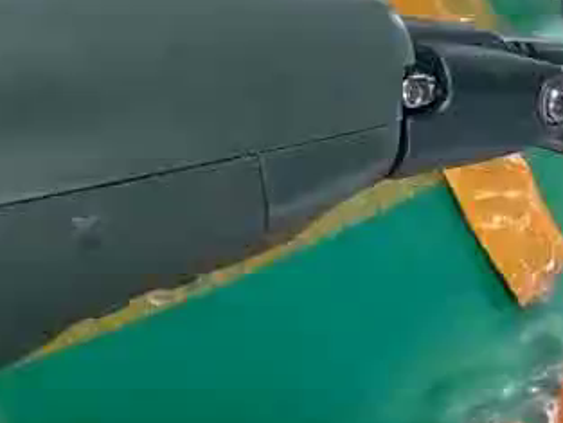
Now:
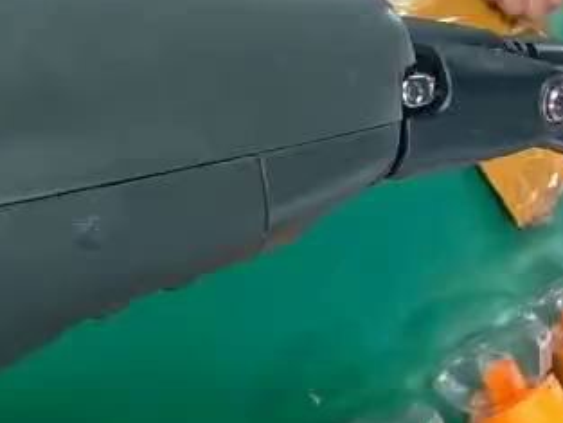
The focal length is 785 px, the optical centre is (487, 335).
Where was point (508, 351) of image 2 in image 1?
[517, 421]
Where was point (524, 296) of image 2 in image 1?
[527, 370]
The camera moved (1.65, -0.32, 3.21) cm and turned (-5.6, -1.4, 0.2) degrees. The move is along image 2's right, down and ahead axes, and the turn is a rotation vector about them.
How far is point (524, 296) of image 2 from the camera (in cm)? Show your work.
Match in image 1: (527, 370)
Lens distortion: small
With the camera's turn undone = (527, 370) rotated by (5.6, 1.4, -0.2) degrees = (546, 293)
Shift in x = 546 − 524 = 22 px
Pixels from centre = 546 − 487 = 59 px
Depth = (focal length × move right − pixels from centre × move ahead) ÷ shift = (785 × 1.65 − 59 × 3.21) ÷ 22 = (1295.25 − 189.39) ÷ 22 = 1105.86 ÷ 22 = 50.3 cm
